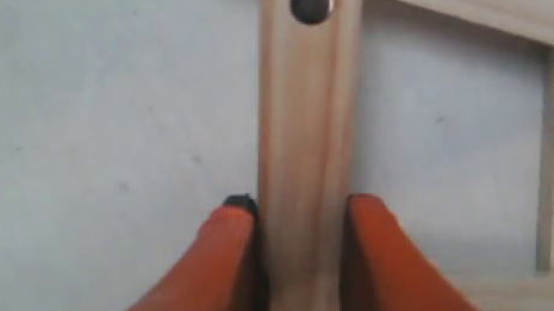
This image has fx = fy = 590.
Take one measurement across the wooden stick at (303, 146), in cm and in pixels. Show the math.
Physical size ≈ 1.6 cm
Edges: (260, 145), (351, 148)
Apparent size = √((351 − 260)² + (148 − 145)²) = 91 px
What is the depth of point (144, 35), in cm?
13.2
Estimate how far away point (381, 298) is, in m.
0.072
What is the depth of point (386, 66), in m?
0.139
